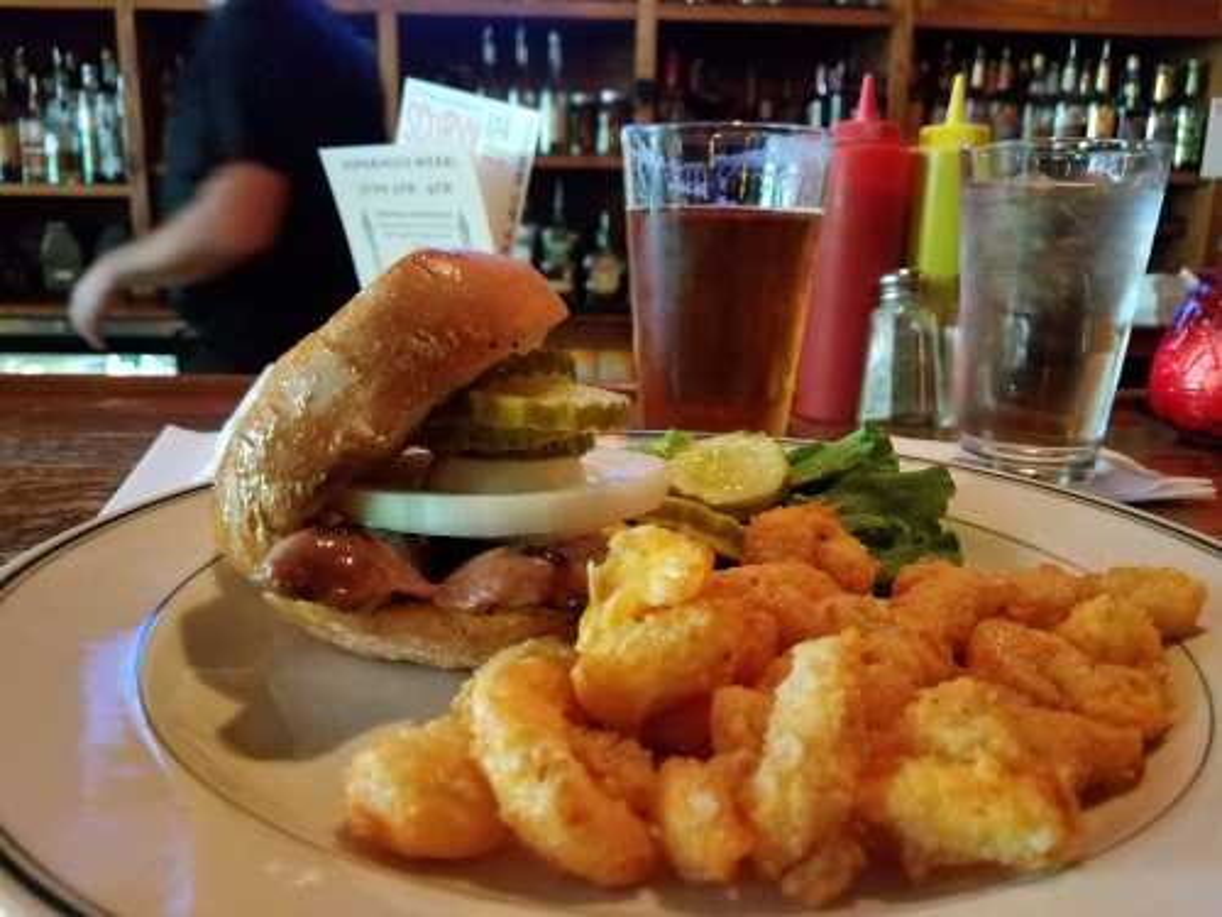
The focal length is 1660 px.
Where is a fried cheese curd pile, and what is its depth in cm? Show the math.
Location: (788, 717)
Edge pixels: (348, 776), (1162, 673)
Span in pixels = √((1162 - 348)² + (776 - 673)²) = 820 px
Actual span ≈ 20.5 cm
Distance = focal length × actual span / span in pixels = 1660 × 20.5 / 820 = 41.5 cm
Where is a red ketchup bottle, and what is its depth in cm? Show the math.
Location: (854, 257)
Edge pixels: (822, 421), (873, 79)
Span in pixels = √((873 - 822)² + (421 - 79)²) = 346 px
Actual span ≈ 15.7 cm
Distance = focal length × actual span / span in pixels = 1660 × 15.7 / 346 = 75.3 cm
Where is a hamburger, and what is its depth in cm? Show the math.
Location: (428, 470)
Edge pixels: (267, 602), (565, 358)
Span in pixels = √((565 - 267)² + (602 - 358)²) = 385 px
Actual span ≈ 11.6 cm
Distance = focal length × actual span / span in pixels = 1660 × 11.6 / 385 = 50.0 cm
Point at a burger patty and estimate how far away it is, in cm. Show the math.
Location: (426, 570)
Edge pixels: (260, 568), (585, 575)
Span in pixels = √((585 - 260)² + (575 - 568)²) = 325 px
Actual span ≈ 9.7 cm
Distance = focal length × actual span / span in pixels = 1660 × 9.7 / 325 = 49.5 cm
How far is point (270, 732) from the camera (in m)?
0.466
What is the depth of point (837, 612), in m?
0.471
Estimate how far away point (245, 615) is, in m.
0.535
